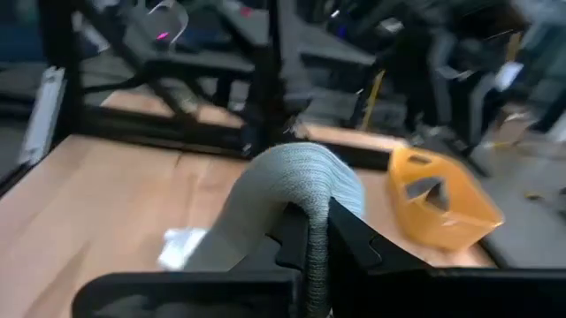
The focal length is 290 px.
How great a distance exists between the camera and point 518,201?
102.76 inches

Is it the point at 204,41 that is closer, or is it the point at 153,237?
the point at 153,237

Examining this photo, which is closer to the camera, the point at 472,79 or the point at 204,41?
the point at 472,79

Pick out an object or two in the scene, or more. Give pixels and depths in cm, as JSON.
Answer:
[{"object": "grey-green sock", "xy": [292, 191], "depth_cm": 9.0}]

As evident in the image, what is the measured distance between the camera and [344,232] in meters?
0.074

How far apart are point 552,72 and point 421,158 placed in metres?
4.746

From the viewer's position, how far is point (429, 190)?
51.3 cm

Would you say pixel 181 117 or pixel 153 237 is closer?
pixel 153 237

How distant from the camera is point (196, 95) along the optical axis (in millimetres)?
499

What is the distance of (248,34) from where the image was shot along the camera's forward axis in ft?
3.068

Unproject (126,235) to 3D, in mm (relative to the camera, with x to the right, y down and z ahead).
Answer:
(-203, 95, 353)

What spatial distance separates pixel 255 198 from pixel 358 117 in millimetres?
2670

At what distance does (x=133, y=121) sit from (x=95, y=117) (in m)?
0.061

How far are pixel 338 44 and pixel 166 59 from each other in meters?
0.892

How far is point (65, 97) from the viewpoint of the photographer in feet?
1.534

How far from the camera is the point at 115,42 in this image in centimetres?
44.1

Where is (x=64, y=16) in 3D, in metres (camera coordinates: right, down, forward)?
(-0.328, -0.208, 0.410)

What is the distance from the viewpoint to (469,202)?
0.520 m
